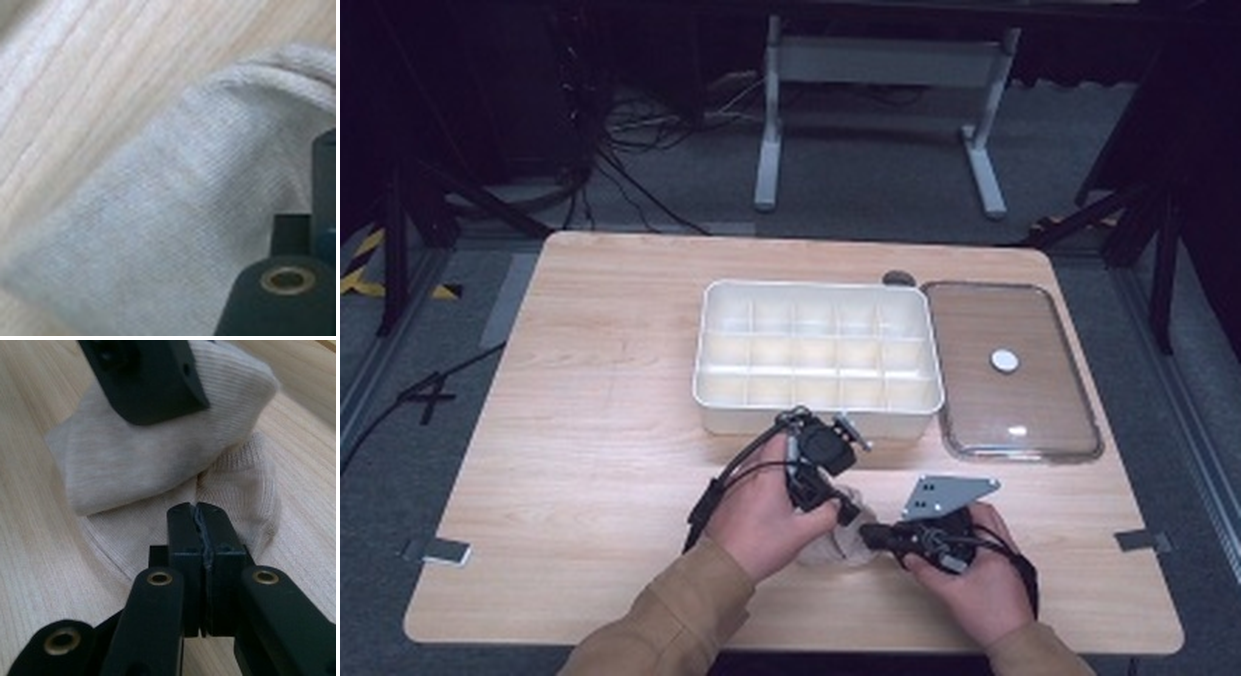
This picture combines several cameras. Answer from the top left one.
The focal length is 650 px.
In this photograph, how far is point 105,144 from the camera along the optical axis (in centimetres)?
15.1

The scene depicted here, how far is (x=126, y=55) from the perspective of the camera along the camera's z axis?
155 mm

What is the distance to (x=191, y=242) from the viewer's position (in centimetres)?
12.5

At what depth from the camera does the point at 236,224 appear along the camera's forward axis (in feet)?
0.414

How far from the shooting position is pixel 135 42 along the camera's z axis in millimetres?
155

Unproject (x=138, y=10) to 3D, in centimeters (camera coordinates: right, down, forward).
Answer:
(-0.6, -3.6, 15.6)

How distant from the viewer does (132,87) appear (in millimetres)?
154

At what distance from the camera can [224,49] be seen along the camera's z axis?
0.156m

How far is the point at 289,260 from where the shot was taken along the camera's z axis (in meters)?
0.079

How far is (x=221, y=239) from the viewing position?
0.415 feet

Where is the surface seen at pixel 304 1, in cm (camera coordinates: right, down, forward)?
(3.4, -4.1, 15.8)

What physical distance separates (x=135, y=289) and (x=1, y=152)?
0.045 m

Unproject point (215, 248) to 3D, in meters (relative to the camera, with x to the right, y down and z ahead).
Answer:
(0.009, 0.016, 0.127)
